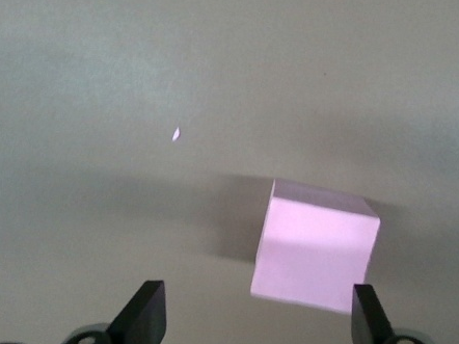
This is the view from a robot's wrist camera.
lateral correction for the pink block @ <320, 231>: Right.
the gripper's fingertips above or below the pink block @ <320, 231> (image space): Below.
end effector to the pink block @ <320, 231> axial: 6.5 cm.
